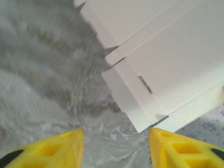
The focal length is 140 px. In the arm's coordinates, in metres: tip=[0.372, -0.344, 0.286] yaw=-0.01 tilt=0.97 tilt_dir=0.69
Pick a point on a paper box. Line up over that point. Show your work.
Paper box: at (168, 52)
Where the gripper would land: (16, 112)
Gap right in the picture: about 0.156 m
Gap up in the picture: about 0.104 m
Picture right, in the arm's axes = (cos(yaw), sin(yaw)) = (cos(-0.01), sin(-0.01)) = (1.000, -0.010)
Picture up, in the arm's axes = (-sin(yaw), cos(yaw)) = (0.010, 1.000)
Move = gap right * picture right + gap up * picture up = 0.156 * (1.000, -0.010) + 0.104 * (0.010, 1.000) = (0.157, 0.102) m
New position = tip + move = (0.372, -0.344) + (0.157, 0.102) = (0.529, -0.242) m
Length of the move = sqrt(0.157^2 + 0.102^2) = 0.187 m
Lined up before the move (within 0.02 m)? 0.187 >= 0.02, so no
